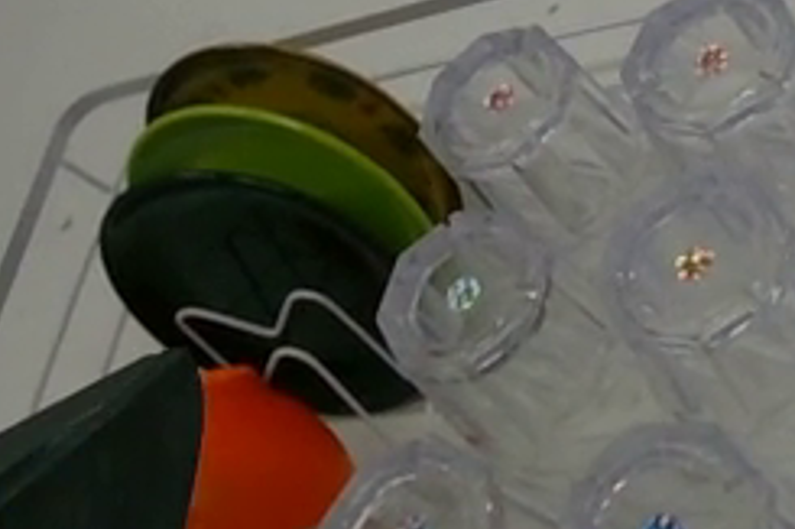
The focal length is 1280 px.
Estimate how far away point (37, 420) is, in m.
0.12
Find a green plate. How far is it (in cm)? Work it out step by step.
Position in the image: (209, 137)
Endpoints: (141, 134), (421, 204)
Apparent span = √((421 - 141)² + (204 - 134)²) = 289 px
Real span ≈ 12.0 cm
Depth = focal length · real span / apparent span = 1280 · 12.0 / 289 = 53.1 cm
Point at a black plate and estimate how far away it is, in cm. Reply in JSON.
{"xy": [215, 241], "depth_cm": 50.9}
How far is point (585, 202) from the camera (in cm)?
46.4
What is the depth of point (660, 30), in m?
0.45
